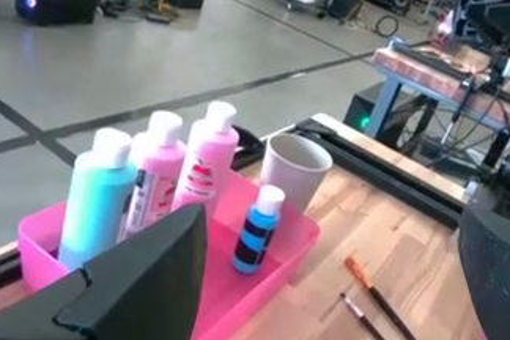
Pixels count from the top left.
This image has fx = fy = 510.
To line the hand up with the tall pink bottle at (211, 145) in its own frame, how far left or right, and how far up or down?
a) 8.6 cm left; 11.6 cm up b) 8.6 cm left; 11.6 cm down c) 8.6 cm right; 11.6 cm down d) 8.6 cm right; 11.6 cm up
b
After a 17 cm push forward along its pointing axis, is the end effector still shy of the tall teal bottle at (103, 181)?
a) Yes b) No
a
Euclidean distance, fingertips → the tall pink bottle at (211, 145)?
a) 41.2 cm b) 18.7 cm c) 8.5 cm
a
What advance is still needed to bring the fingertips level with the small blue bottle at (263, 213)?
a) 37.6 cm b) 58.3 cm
a
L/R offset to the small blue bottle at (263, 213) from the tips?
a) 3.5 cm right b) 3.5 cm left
b
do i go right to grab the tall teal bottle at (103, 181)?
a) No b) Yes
a
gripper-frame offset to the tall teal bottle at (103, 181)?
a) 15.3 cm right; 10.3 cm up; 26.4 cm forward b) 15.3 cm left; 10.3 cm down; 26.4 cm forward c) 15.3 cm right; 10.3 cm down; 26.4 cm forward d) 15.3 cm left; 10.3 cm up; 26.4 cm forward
b
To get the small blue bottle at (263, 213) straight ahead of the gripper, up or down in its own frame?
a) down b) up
a
